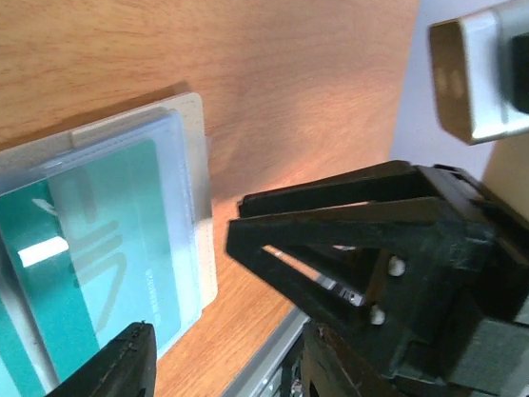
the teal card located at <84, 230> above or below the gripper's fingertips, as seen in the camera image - Above
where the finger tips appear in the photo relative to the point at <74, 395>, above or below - Above
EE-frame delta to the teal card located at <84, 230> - Left 0.044 metres, up 0.018 metres and forward 0.026 metres
